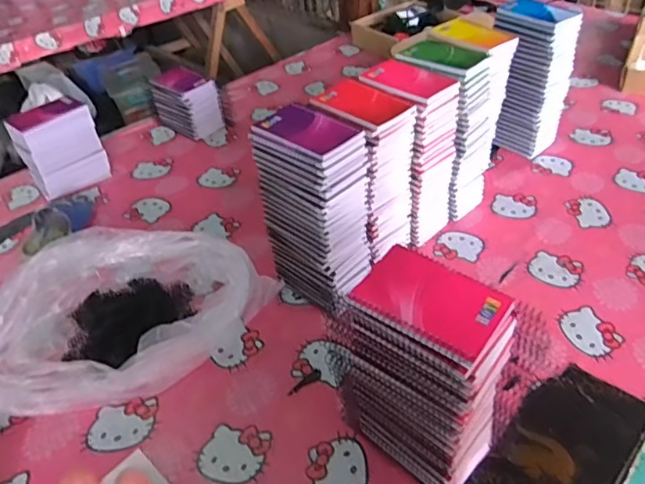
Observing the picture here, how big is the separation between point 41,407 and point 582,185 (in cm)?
99.7

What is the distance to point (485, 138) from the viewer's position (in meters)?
0.937

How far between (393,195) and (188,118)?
0.642m

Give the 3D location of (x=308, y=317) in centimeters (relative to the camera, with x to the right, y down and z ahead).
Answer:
(-2.0, 11.5, 82.8)

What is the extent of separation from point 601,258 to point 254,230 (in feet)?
2.032

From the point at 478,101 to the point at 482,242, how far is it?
0.815 ft

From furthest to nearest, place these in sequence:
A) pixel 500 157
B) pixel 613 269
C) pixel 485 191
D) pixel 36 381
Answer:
pixel 500 157
pixel 485 191
pixel 613 269
pixel 36 381

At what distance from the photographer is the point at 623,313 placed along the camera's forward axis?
77.6cm

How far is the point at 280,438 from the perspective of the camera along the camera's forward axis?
685 mm

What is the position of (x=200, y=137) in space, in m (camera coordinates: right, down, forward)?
(-0.289, -0.254, 1.250)

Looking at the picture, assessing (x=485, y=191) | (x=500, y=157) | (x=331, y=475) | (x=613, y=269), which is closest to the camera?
(x=331, y=475)

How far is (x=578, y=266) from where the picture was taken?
2.798ft

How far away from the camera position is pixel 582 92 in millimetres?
1284

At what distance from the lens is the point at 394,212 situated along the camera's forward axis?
82.7cm

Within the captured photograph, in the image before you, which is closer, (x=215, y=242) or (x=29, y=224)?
(x=215, y=242)

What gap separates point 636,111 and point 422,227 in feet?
2.379

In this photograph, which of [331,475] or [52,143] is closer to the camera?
[331,475]

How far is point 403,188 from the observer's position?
81.1cm

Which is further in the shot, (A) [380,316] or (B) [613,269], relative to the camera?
(B) [613,269]

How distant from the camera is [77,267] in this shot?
31.87 inches

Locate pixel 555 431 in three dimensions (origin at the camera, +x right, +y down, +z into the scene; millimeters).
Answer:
(294, 235, 651)

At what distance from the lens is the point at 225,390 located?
74.4 centimetres

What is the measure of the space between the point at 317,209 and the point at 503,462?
383mm
